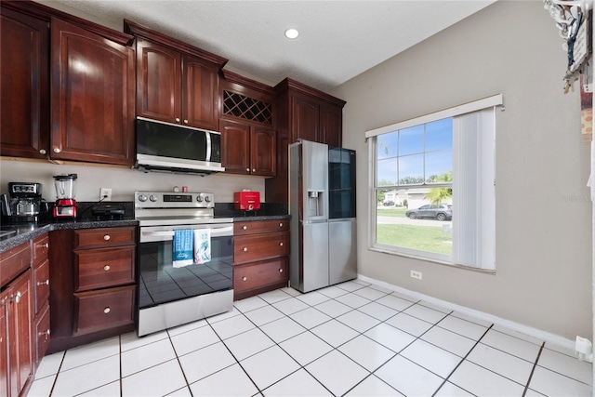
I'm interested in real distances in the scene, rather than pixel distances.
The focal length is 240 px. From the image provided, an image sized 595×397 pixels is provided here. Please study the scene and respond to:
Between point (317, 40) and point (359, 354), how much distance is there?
2916mm

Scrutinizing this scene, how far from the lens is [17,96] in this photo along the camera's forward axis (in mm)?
1752

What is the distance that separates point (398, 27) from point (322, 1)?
85cm

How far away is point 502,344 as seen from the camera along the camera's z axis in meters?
1.80

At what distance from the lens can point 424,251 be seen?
2.66m

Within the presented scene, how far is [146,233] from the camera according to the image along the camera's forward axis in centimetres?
192

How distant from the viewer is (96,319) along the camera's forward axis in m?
1.78

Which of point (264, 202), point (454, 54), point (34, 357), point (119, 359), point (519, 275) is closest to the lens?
point (34, 357)

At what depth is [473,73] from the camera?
2.24 m

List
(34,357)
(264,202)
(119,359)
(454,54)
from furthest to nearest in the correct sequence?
(264,202) > (454,54) > (119,359) > (34,357)

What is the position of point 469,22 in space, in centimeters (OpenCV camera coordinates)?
(164, -168, 226)

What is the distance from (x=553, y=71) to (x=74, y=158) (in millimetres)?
3832

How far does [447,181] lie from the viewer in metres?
2.47

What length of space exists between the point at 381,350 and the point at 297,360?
0.63m

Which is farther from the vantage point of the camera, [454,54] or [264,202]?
[264,202]

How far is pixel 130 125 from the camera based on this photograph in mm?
2141

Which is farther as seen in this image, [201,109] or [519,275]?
[201,109]

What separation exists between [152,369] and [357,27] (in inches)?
129

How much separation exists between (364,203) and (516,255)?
158cm

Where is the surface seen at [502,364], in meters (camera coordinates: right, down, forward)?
(1.36, 1.11, 1.57)

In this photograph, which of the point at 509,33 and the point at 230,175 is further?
the point at 230,175

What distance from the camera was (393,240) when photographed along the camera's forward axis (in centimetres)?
298

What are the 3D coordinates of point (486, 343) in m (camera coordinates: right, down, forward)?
(1.44, 1.11, 1.81)
